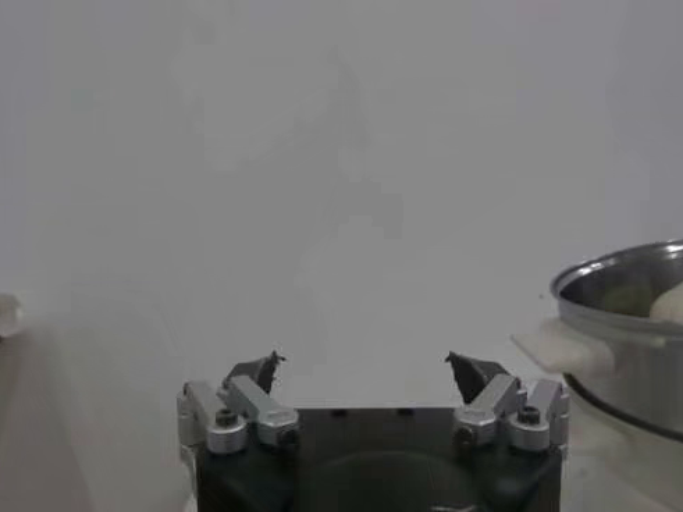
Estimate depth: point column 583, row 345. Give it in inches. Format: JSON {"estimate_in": 12.3}
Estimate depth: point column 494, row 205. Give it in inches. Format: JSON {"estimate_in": 27.2}
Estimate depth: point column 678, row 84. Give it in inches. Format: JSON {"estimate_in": 26.9}
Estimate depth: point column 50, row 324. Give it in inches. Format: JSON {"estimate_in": 25.8}
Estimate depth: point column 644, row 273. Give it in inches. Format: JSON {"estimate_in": 17.4}
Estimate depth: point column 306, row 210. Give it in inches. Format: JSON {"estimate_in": 26.3}
